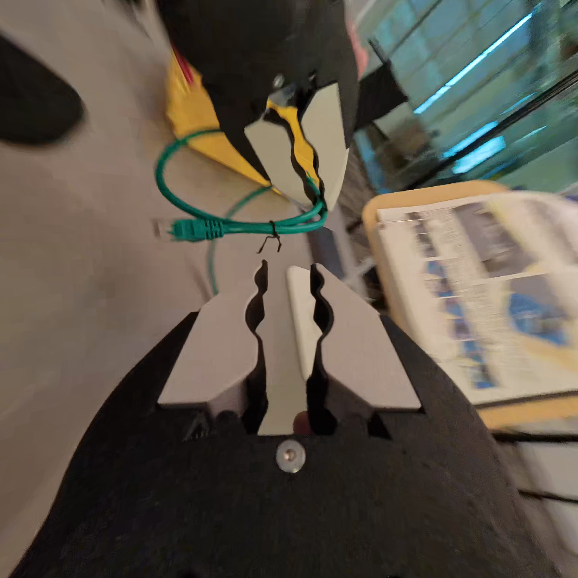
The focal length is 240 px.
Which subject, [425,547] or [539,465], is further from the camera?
[539,465]

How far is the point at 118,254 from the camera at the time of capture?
0.895ft

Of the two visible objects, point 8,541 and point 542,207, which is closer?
point 8,541

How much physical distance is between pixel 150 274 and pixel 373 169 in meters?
4.36

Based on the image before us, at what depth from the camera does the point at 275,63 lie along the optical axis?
136 mm

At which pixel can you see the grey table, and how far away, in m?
[78,281], 0.239 m

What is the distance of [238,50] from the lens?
7.6 centimetres

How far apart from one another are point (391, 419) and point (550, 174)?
20.262ft

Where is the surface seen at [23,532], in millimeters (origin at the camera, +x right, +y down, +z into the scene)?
(-181, 165, 165)

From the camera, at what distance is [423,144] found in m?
4.70

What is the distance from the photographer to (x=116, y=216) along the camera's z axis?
28.8cm

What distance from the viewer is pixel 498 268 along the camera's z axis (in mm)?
335

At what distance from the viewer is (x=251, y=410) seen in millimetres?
292

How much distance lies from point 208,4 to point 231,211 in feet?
1.19

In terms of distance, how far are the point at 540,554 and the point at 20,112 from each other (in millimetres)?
437

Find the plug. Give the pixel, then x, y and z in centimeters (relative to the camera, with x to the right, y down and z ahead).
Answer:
[194,231], at (-5.5, -3.3, 14.2)

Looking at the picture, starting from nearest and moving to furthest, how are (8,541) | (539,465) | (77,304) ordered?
(8,541), (77,304), (539,465)

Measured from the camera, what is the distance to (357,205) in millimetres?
2948

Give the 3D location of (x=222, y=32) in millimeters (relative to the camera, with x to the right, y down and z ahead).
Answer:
(-20, -75, 71)

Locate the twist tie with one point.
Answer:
(275, 233)
